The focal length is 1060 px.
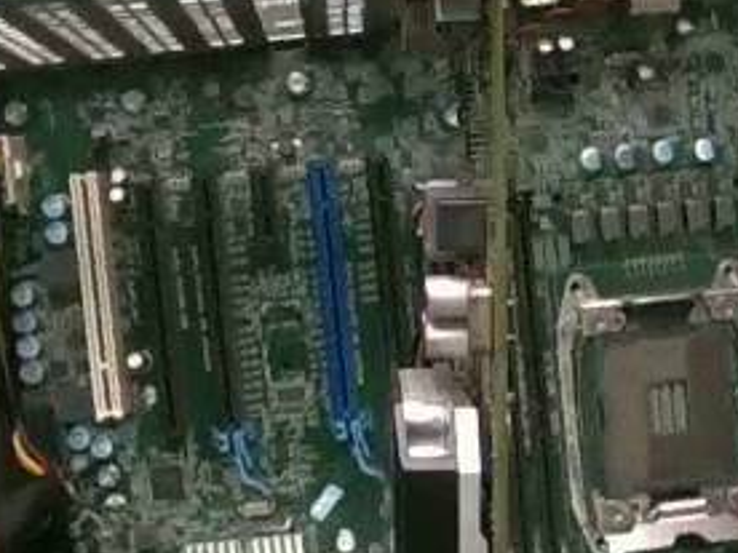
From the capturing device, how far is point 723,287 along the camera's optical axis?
37.9 centimetres

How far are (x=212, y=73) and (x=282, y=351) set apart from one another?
102 millimetres

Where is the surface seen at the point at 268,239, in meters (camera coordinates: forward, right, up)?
(0.375, -0.035, 0.013)

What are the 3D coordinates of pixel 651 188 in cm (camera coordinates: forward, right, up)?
(37.8, 10.2, 3.2)

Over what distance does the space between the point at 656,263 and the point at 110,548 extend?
22.2 cm

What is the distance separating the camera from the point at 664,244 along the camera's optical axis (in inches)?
14.93

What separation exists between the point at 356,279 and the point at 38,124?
0.414ft

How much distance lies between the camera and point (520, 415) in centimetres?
37.9

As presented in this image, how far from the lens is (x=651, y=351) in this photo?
0.379 m

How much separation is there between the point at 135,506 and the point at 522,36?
215 mm

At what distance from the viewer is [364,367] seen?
377 mm

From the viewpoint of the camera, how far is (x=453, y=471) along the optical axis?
133 millimetres

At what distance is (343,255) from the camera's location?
1.233ft

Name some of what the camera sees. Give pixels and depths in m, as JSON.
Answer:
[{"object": "GPU", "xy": [445, 506], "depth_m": 0.134}, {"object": "CPU socket", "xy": [675, 415], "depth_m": 0.380}]

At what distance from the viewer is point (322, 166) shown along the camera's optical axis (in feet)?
1.208
